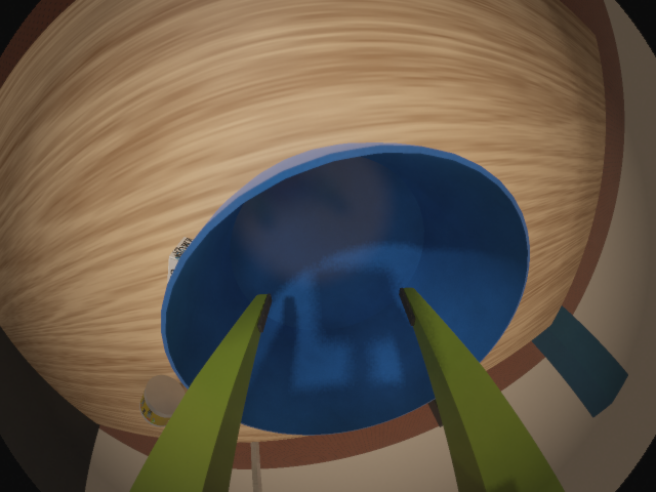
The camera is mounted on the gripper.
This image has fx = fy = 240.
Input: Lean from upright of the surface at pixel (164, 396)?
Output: About 0°
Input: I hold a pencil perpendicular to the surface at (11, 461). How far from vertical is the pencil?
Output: About 90°
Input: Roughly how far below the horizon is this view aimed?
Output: About 61°
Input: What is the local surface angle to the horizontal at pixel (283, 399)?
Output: About 87°
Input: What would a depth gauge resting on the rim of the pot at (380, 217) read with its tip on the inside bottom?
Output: About 8.9 centimetres
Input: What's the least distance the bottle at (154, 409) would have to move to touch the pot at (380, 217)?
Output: About 15.5 centimetres
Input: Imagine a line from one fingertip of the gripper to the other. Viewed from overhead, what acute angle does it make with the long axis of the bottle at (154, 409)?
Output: About 46°
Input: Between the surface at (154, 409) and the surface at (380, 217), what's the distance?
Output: About 28.7 centimetres
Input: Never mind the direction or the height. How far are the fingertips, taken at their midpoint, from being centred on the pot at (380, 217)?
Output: About 1.5 centimetres
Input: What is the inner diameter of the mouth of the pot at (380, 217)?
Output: About 15.8 centimetres
